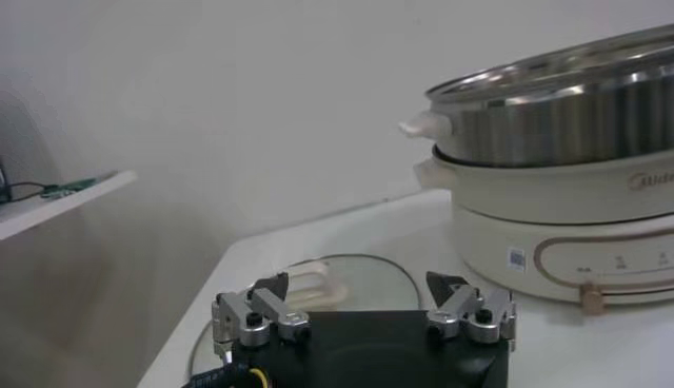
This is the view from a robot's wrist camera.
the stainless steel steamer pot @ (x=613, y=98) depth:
0.25 metres
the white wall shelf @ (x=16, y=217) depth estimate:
0.41 metres
